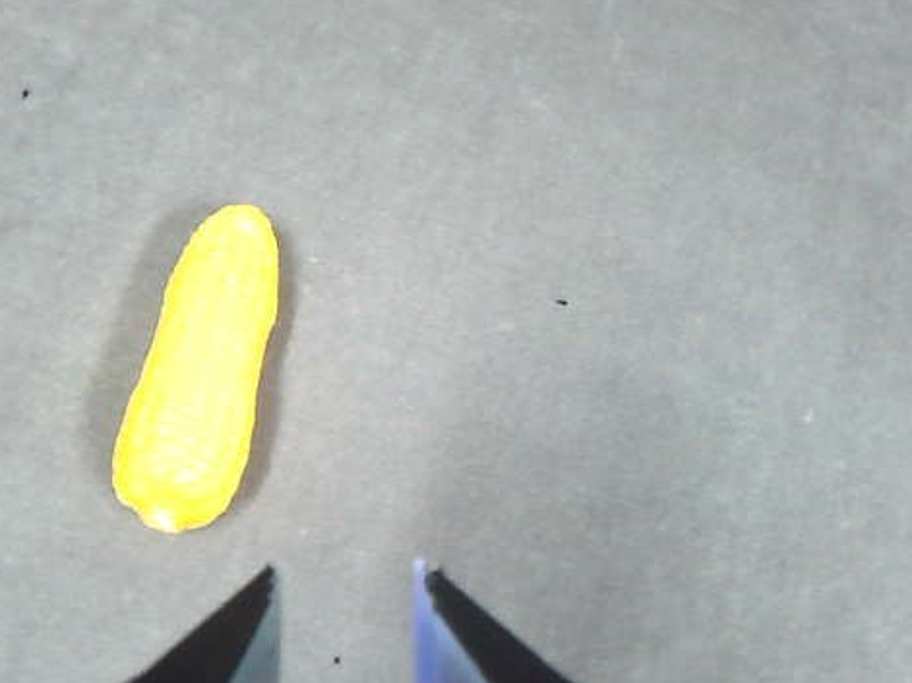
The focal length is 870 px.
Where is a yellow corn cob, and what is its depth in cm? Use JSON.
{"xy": [182, 440], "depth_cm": 29.2}
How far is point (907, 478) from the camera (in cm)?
40.1
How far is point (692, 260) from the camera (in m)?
0.418
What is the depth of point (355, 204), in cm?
38.8
